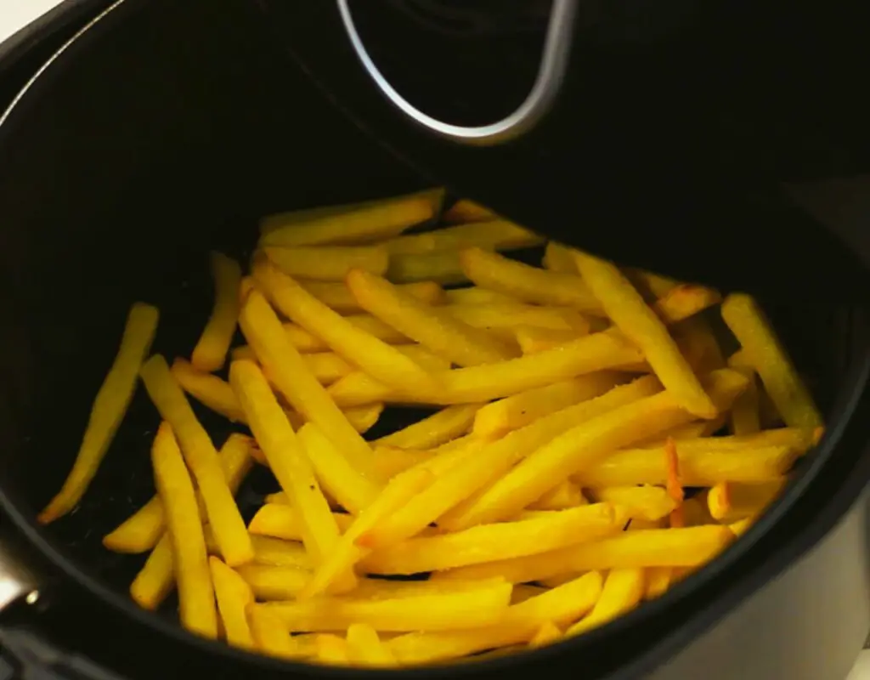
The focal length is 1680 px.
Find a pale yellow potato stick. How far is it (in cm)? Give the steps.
Location: (609, 556)
Opposite edges: (432, 576), (731, 537)
Span in the image = √((731 − 432)² + (576 − 537)²) = 302 px
True span ≈ 6.9 cm
Depth = focal length × true span ÷ span in the image = 1680 × 6.9 ÷ 302 = 38.4 cm
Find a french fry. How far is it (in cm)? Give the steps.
Location: (584, 450)
Opposite edges: (449, 525), (738, 373)
Span in the image = √((738 − 449)² + (525 − 373)²) = 327 px
True span ≈ 7.7 cm
Depth = focal length × true span ÷ span in the image = 1680 × 7.7 ÷ 327 = 39.6 cm
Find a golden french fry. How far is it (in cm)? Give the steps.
Location: (496, 541)
Opposite edges: (362, 566), (616, 517)
Span in the image = √((616 − 362)² + (566 − 517)²) = 259 px
True span ≈ 5.9 cm
Depth = focal length × true span ÷ span in the image = 1680 × 5.9 ÷ 259 = 38.3 cm
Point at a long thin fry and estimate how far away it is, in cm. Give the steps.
Location: (106, 410)
Opposite edges: (47, 524), (151, 308)
Span in the image = √((151 − 47)² + (524 − 308)²) = 240 px
True span ≈ 6.4 cm
Depth = focal length × true span ÷ span in the image = 1680 × 6.4 ÷ 240 = 44.8 cm
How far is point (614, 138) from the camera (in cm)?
34.7
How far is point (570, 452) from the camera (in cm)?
39.2
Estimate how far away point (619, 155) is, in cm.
34.9
